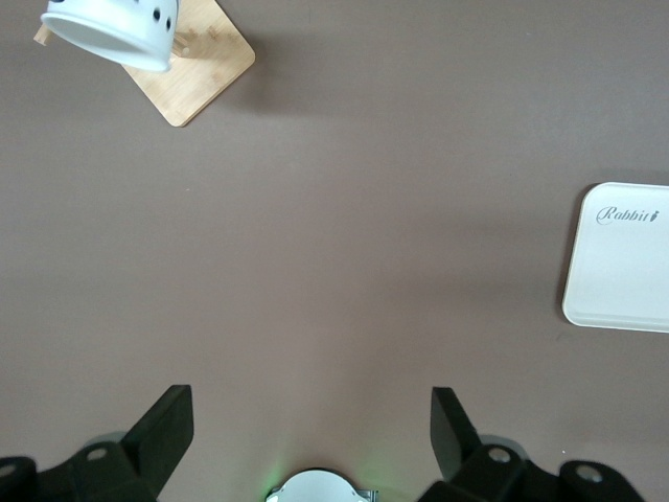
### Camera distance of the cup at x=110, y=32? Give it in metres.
approximately 0.306 m

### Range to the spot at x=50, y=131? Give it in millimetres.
approximately 606 mm

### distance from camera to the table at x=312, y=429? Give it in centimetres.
approximately 69.6 cm

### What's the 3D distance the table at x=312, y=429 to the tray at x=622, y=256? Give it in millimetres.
approximately 567 mm

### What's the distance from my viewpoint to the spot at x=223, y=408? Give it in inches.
approximately 27.3 in

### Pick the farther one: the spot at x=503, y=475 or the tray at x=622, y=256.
the tray at x=622, y=256

